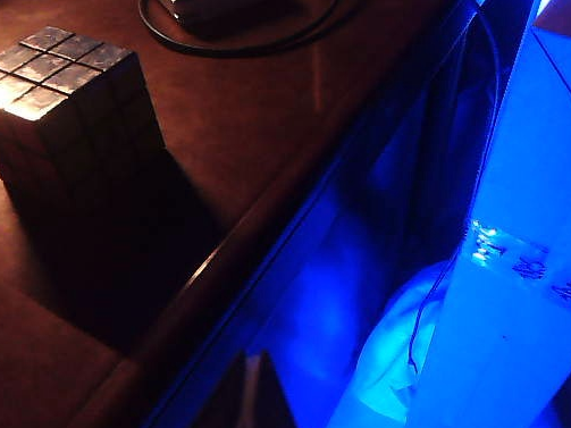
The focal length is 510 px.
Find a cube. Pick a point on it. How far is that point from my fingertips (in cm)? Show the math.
Where the fingertips would meet: at (252, 361), depth ≈ 9.6 cm
Cube: at (58, 110), depth ≈ 20.6 cm
Ahead = object depth − fingertip depth = 20.6 − 9.6 = 11.0 cm
Right of the fingertips ≈ -8.7 cm
Down from the fingertips ≈ -5.7 cm
Total distance = √(ahead² + right² + down²) = √(11.0² + (-8.7)² + (-5.7)²) = 15.1 cm
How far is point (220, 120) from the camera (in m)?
0.287
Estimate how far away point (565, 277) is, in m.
0.375
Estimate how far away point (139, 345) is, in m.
0.193
